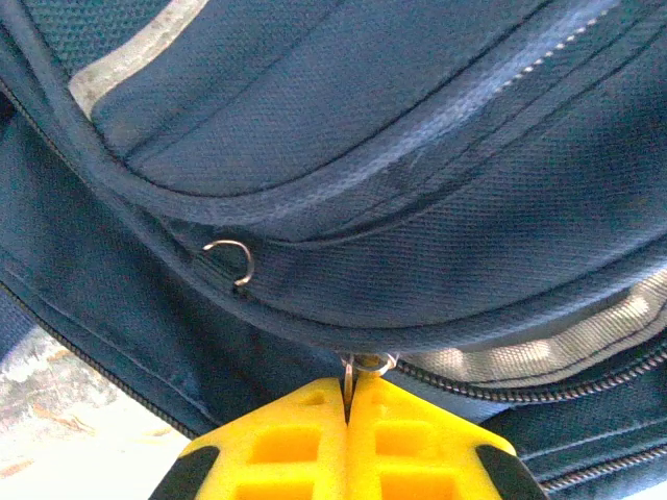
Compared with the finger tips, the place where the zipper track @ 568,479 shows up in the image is lower.
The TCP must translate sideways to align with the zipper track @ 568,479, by 7cm right.
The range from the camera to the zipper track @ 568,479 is 12cm.
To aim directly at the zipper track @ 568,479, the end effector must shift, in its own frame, down.
